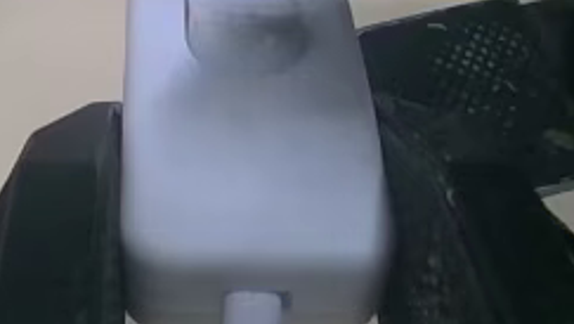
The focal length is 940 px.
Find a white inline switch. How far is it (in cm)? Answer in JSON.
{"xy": [249, 133], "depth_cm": 8.5}
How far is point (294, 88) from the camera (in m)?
0.089
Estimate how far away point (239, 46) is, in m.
0.092
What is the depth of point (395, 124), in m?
0.085
